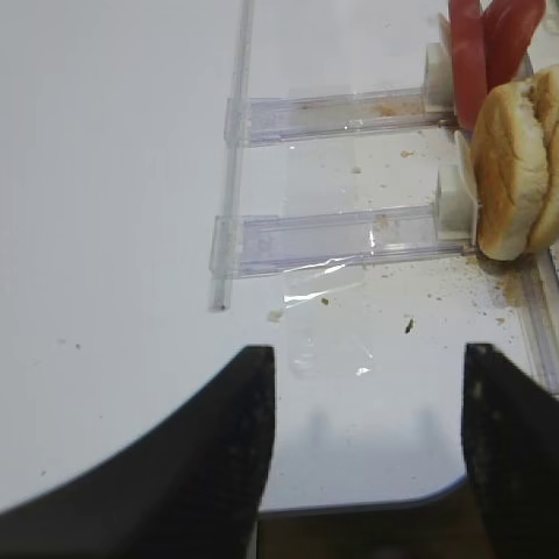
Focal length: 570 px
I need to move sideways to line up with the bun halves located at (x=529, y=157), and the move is 7.2 cm right.
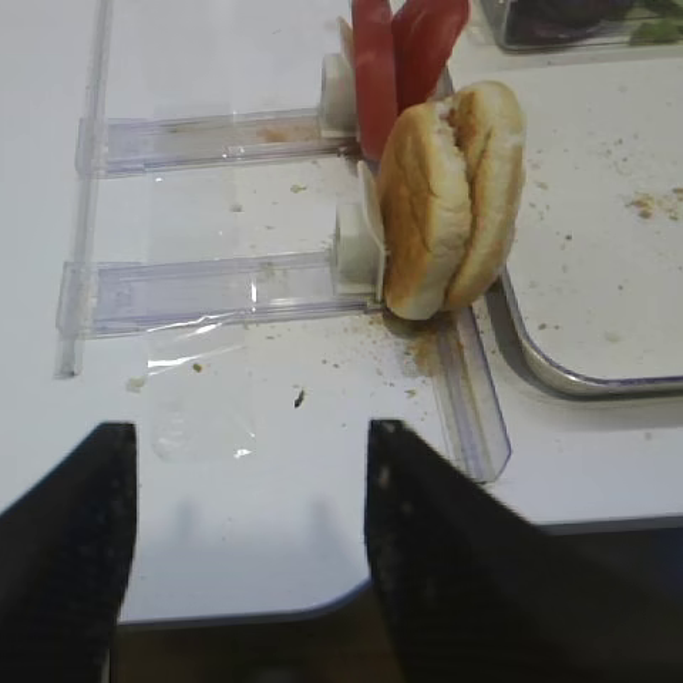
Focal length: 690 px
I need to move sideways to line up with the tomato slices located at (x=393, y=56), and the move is 6.8 cm right.
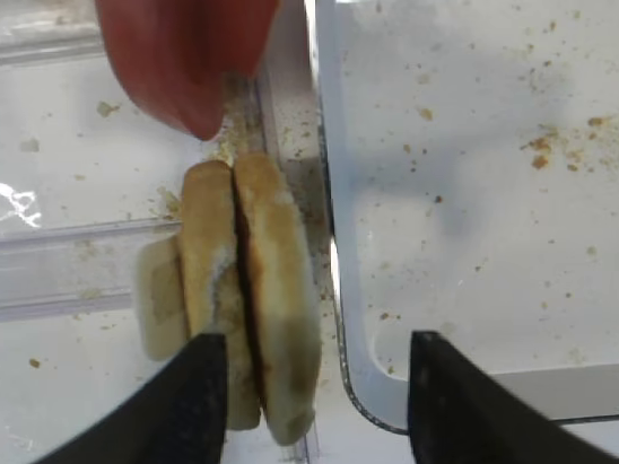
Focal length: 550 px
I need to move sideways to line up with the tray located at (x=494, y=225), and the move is 7.2 cm right.
